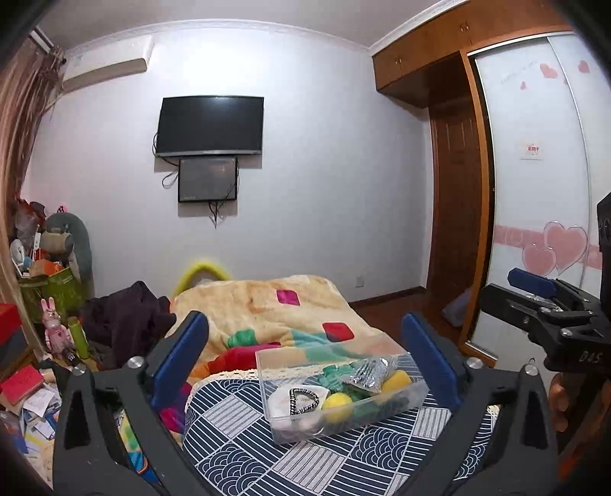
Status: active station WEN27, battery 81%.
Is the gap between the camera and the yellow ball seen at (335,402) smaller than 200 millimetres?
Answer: No.
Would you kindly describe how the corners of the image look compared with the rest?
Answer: Dark and vignetted
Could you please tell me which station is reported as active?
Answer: WEN27
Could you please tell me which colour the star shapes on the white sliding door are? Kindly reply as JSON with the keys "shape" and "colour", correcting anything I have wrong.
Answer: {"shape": "heart, not star", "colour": "pink"}
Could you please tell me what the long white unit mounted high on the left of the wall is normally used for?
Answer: Cooling or heating the room
